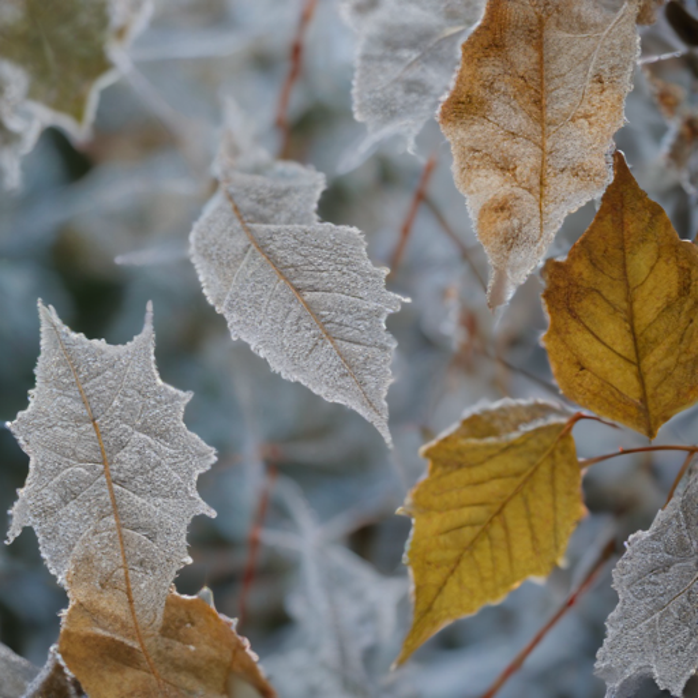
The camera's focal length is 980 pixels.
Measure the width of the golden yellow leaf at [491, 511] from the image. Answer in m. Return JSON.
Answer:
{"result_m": 0.030}
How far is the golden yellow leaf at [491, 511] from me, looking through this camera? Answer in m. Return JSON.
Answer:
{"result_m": 0.174}
